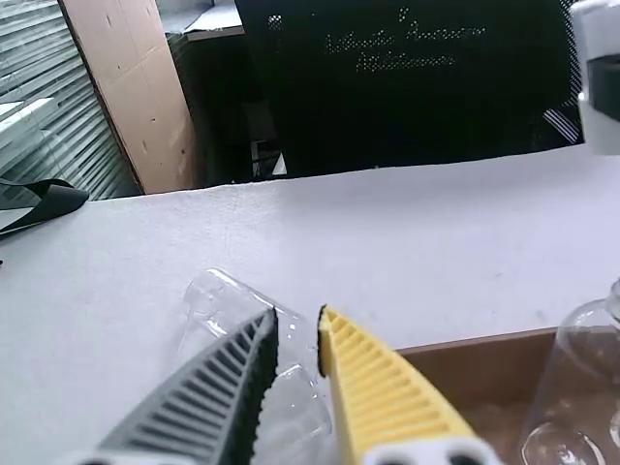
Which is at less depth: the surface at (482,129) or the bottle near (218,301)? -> The bottle near (218,301).
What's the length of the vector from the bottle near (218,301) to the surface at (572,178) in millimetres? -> Roughly 336 millimeters.
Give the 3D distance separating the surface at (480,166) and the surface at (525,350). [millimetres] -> Roughly 267 millimeters.
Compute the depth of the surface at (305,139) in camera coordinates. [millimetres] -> Roughly 562 millimeters.
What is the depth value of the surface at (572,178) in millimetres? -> Roughly 405 millimeters.
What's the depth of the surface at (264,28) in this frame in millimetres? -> Roughly 453 millimeters.
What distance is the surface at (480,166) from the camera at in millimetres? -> Roughly 441 millimeters.
